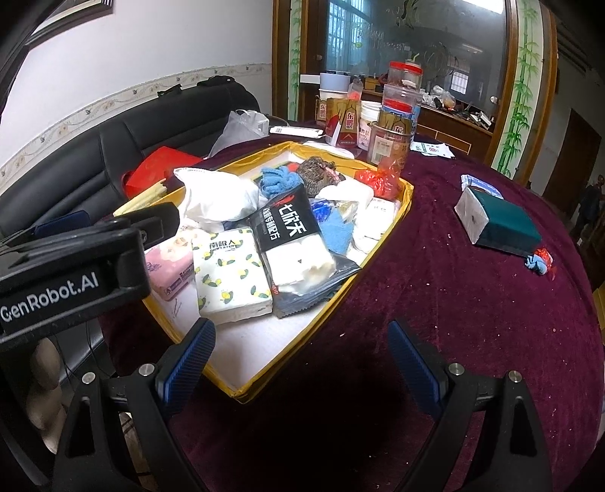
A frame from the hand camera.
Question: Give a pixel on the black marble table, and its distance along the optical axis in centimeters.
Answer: I can't answer that: there isn't a black marble table in the photo.

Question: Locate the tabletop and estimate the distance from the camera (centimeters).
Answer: (x=473, y=303), 19.8 cm

